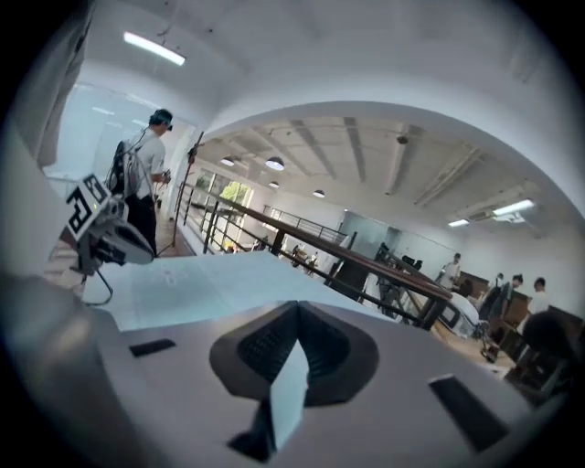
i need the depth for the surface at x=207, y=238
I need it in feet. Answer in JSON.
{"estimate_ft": 6.3}
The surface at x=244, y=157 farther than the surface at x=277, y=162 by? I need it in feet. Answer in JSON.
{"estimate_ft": 9.0}
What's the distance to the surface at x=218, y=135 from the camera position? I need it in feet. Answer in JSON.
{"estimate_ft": 7.9}
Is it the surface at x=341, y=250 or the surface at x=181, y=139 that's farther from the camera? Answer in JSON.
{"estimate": "surface at x=181, y=139"}
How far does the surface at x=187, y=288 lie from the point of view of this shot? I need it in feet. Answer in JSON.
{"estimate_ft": 1.3}
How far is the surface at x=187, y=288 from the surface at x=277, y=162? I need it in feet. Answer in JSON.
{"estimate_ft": 11.9}
